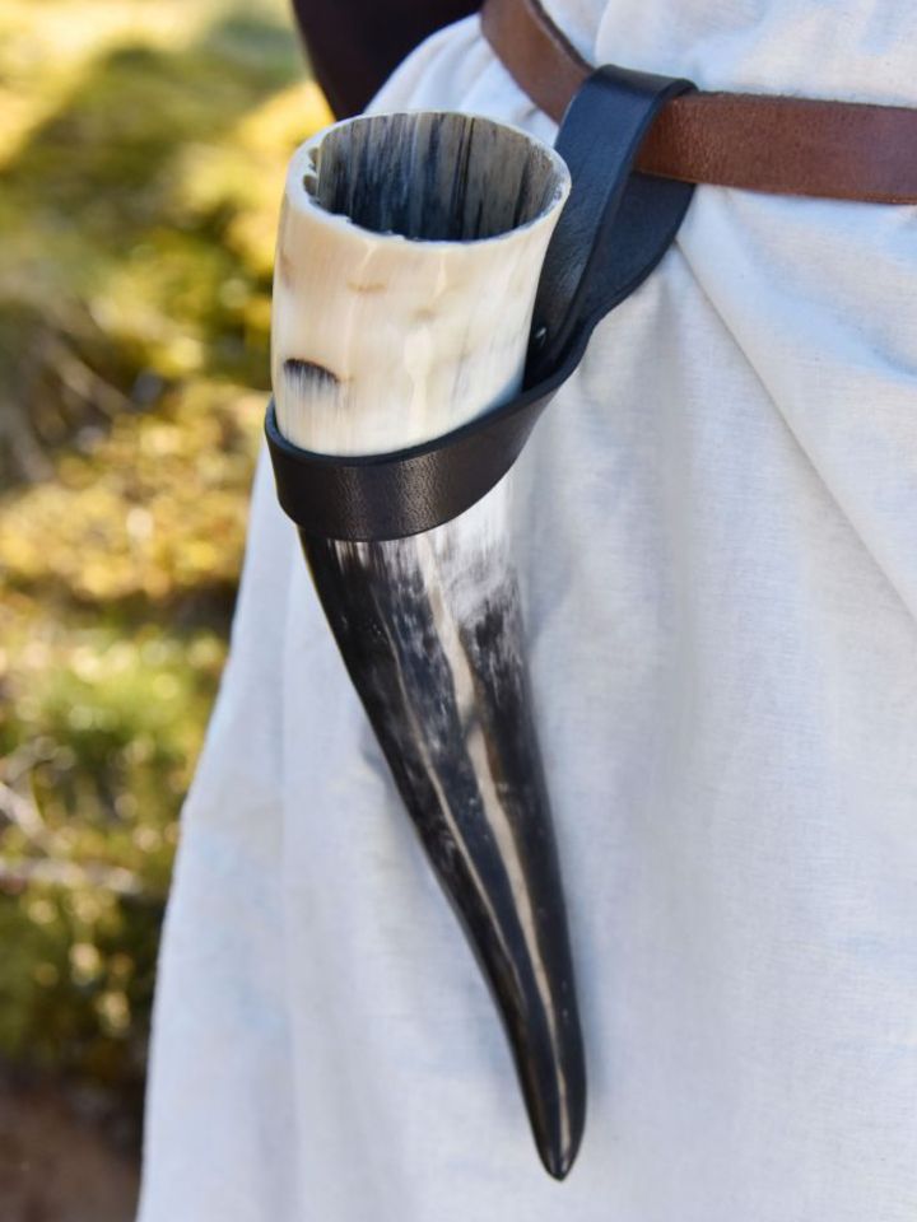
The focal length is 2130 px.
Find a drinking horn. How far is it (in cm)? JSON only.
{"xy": [440, 593], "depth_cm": 62.3}
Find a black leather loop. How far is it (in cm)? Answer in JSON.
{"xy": [563, 330], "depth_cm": 60.1}
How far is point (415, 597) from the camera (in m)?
0.616
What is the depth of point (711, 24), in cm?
63.4
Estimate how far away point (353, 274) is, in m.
0.538
